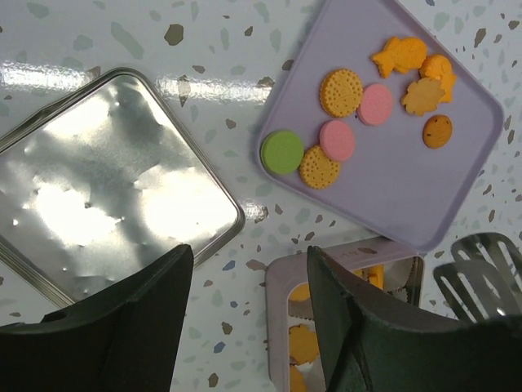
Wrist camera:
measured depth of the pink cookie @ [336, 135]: 13 in
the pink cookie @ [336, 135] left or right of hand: right
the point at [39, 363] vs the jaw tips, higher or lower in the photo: lower
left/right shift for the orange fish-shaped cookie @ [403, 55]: right: 6 in
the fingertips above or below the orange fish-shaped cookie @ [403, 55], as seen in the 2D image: below
